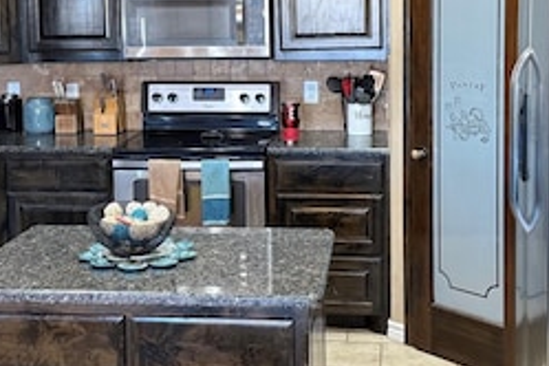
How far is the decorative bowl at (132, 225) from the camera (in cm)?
242.4
